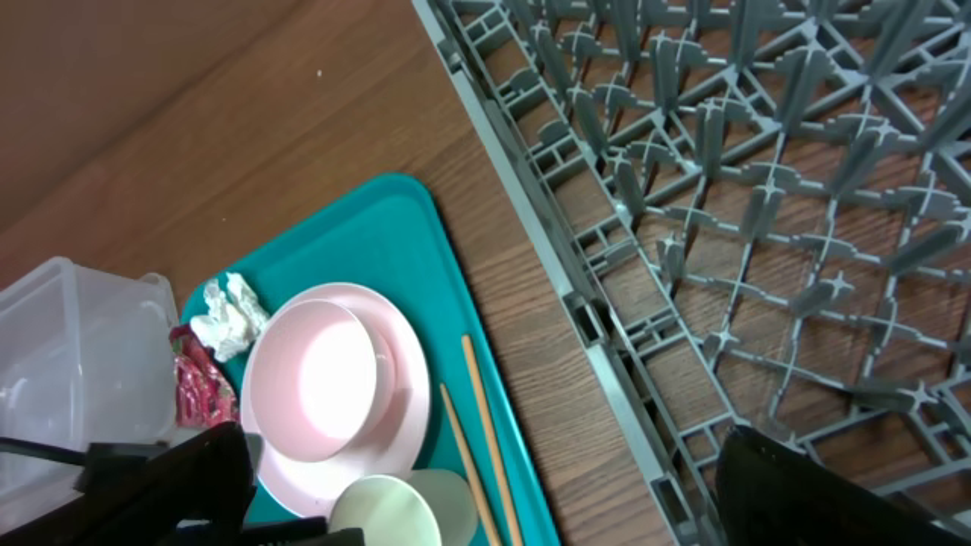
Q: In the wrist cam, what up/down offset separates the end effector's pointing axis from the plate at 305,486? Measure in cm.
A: down by 25.2
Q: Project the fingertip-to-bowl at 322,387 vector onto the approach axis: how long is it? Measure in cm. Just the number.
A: 26.1
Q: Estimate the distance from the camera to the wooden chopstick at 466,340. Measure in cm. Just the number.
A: 37.1
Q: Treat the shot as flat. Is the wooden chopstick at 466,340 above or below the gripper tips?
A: above
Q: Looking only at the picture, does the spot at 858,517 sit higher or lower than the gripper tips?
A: lower
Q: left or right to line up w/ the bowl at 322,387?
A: left
